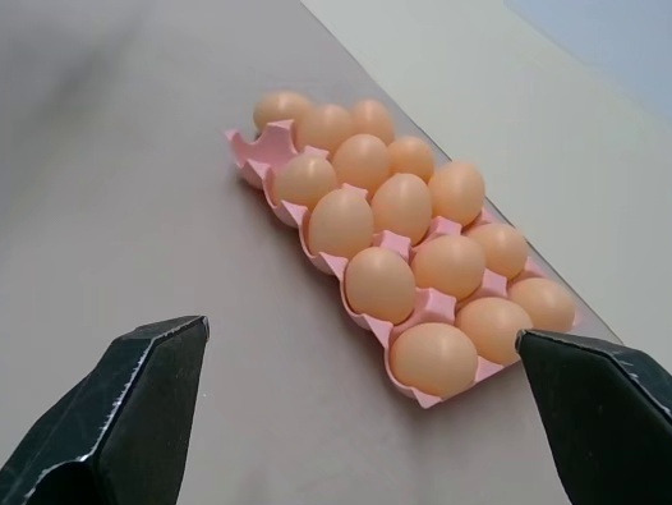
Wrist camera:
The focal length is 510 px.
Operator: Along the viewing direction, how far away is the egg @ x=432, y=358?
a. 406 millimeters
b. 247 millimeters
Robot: b. 247 millimeters
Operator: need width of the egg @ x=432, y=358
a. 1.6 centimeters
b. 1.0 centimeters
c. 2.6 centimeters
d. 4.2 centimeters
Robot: d. 4.2 centimeters
